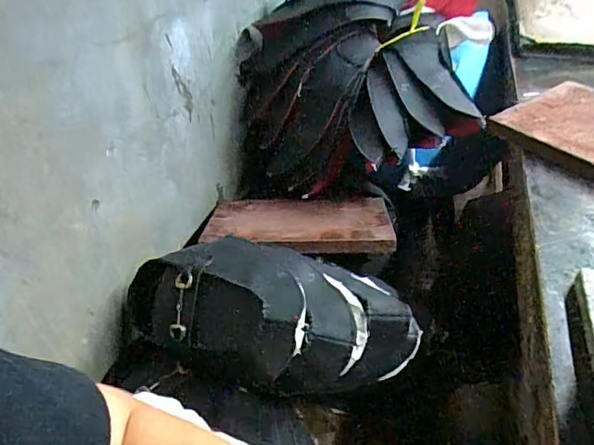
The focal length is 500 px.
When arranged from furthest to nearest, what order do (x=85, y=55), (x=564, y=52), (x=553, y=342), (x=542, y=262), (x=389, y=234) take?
(x=564, y=52), (x=389, y=234), (x=85, y=55), (x=542, y=262), (x=553, y=342)

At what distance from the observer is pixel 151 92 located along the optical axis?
25.94 inches

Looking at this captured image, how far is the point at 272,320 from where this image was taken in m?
0.48

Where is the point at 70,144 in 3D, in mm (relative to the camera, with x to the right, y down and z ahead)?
(-235, -81, 521)

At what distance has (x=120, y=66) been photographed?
0.59m

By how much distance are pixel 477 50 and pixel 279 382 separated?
0.67m

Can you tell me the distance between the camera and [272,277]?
0.54m

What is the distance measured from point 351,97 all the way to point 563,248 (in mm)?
376

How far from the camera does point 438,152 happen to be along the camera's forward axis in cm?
87.1

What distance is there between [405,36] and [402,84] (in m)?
0.14

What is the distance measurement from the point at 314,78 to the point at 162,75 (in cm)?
23.5

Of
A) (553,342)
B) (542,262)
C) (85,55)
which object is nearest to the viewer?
(553,342)

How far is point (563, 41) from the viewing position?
33.37 inches

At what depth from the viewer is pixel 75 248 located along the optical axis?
22.02 inches

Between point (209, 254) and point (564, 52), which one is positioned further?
point (564, 52)

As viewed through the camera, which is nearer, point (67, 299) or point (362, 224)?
point (67, 299)

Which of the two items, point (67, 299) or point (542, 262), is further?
point (67, 299)

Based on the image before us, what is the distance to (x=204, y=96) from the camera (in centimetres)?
79.7

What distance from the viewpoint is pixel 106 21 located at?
552 millimetres

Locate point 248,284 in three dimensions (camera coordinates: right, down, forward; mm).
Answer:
(-50, 64, 522)

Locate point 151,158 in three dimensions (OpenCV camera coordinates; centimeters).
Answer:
(-19.7, -8.6, 67.7)

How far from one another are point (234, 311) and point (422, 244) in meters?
0.57

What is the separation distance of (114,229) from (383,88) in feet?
1.41
